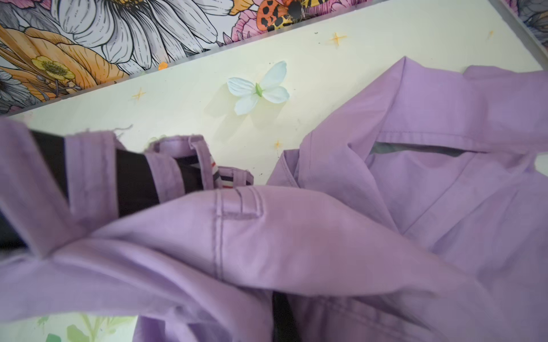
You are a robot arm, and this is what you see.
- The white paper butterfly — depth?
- Looking through the camera, the white paper butterfly is about 12.6 in away.
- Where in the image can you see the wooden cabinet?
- I can't answer that: there isn't a wooden cabinet in the photo.
